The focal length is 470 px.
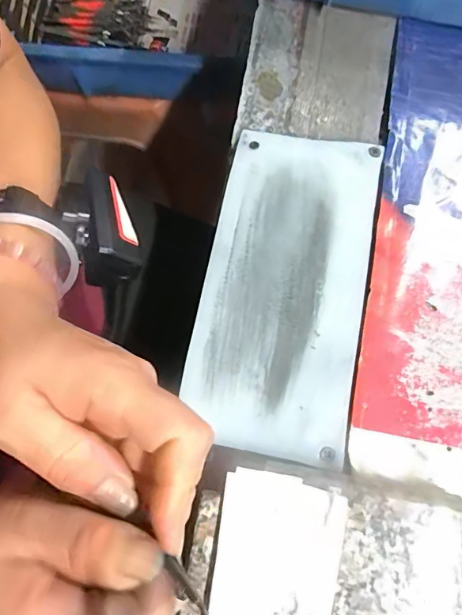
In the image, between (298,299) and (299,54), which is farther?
(299,54)

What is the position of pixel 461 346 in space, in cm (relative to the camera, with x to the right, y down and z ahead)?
(13.4, 2.3, 27.0)

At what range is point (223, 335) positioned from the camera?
268 mm

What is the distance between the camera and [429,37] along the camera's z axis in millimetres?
331

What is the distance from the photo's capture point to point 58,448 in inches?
6.75

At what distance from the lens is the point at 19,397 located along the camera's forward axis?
0.172m

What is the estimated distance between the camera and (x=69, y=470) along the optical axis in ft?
0.567

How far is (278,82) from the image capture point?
0.323 m

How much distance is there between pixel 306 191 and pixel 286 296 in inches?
2.73

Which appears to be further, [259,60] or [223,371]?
[259,60]

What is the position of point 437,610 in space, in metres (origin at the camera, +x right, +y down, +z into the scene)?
(0.096, 0.141, 0.216)

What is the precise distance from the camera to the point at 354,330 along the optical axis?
270 millimetres

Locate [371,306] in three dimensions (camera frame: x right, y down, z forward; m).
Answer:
(0.083, -0.001, 0.275)

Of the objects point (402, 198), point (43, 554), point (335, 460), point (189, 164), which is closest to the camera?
point (43, 554)

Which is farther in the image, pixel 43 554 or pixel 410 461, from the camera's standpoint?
pixel 410 461

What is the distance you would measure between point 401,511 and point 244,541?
0.078m

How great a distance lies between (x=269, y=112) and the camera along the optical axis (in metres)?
0.316

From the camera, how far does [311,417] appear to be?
25.6cm

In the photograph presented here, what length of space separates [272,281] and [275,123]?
11.4 cm

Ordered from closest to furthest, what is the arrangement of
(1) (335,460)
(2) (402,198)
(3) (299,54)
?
(1) (335,460), (2) (402,198), (3) (299,54)

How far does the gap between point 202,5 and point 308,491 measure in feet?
1.912

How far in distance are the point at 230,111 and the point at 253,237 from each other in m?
0.397

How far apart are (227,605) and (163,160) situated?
587 millimetres
